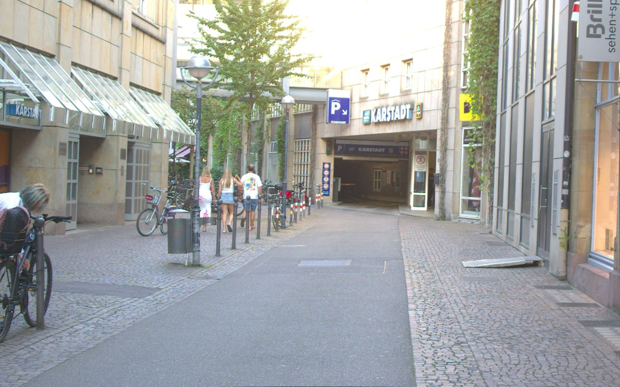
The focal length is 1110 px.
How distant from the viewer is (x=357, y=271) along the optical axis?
1729 cm

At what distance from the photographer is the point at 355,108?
48.9m

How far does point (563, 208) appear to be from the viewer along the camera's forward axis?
56.0ft

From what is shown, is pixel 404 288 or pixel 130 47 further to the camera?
pixel 130 47

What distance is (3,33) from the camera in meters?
20.5

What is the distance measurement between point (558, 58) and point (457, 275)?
186 inches

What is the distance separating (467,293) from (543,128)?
21.3 ft

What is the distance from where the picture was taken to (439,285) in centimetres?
1527

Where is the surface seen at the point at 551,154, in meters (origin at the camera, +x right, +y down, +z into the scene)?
(4.21, -0.61, 19.12)

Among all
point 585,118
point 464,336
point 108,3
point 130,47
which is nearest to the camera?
point 464,336

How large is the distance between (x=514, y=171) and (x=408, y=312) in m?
14.3

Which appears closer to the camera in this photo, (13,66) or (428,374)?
(428,374)

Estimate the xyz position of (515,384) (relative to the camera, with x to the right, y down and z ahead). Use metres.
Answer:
(1.52, 1.41, 8.08)

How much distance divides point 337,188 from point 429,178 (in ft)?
28.6

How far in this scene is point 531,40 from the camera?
24.0m

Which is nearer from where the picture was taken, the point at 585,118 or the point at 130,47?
the point at 585,118

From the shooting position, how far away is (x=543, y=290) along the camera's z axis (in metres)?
14.8

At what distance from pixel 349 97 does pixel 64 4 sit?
26.2 metres

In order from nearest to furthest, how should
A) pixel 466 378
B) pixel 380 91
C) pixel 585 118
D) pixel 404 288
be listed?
pixel 466 378 → pixel 404 288 → pixel 585 118 → pixel 380 91

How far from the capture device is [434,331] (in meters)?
10.7

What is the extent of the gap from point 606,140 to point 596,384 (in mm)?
7813

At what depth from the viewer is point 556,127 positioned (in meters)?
18.5

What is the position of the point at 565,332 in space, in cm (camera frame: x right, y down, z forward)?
(250, 138, 1075)
